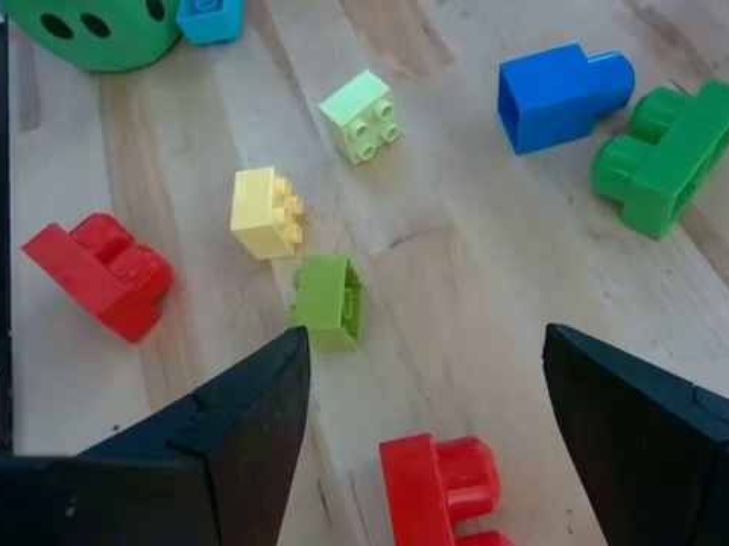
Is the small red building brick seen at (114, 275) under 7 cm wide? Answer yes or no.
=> Yes.
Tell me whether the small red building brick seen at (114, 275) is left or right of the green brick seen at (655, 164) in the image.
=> Left.
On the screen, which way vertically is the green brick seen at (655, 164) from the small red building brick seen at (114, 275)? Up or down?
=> Up.
